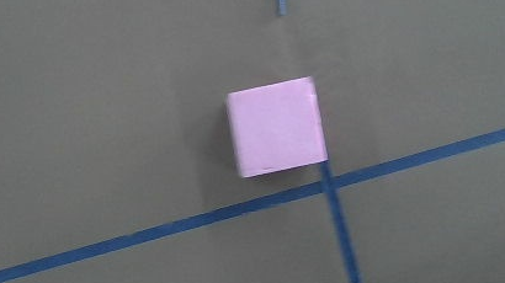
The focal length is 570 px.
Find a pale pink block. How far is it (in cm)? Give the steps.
Pixel: (274, 119)
Opposite edges: (233, 136), (319, 118)
Span in pixels = √((319 − 233)² + (136 − 118)²) = 88 px
True span ≈ 6.1 cm
Distance = focal length × true span ÷ span in pixels = 570 × 6.1 ÷ 88 = 39.5 cm
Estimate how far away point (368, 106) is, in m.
0.46
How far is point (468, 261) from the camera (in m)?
0.45
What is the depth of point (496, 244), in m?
0.46
